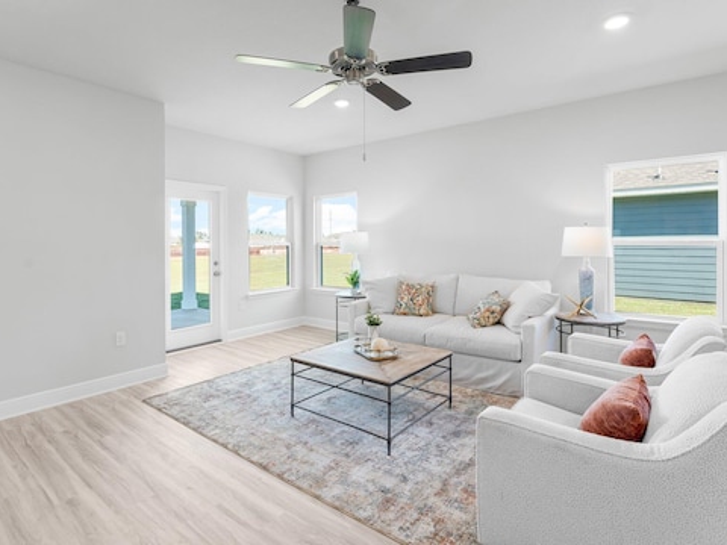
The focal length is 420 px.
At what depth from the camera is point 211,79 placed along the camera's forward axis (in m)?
3.53

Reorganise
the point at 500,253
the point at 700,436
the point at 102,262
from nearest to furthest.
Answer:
the point at 700,436 → the point at 102,262 → the point at 500,253

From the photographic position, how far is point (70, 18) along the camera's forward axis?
260 centimetres

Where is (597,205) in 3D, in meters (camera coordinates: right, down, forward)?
(2.31, -0.67, 4.15)

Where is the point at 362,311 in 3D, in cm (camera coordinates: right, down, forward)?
(-1, 45, 480)

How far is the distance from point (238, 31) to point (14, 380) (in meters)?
3.15

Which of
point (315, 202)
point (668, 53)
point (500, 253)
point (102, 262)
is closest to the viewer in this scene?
point (668, 53)

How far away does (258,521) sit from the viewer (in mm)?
2033

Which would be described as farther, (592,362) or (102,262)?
(102,262)

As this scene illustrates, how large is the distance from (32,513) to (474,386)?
10.5 ft

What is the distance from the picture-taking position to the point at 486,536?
1.75m

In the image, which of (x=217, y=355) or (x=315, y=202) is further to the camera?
(x=315, y=202)

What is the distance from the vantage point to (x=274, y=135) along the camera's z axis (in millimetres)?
5324

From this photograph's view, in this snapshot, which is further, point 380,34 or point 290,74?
point 290,74

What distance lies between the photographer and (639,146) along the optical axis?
3902 millimetres

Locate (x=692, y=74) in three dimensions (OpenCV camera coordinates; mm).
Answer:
(2782, -1670, 3549)

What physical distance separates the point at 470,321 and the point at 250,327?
125 inches

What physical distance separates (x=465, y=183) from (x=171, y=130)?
11.6 ft

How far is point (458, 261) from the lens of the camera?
16.8ft

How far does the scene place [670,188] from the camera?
12.7 ft

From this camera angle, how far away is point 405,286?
485 centimetres

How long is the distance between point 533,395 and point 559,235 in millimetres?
2551

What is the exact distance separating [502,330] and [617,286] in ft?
4.38
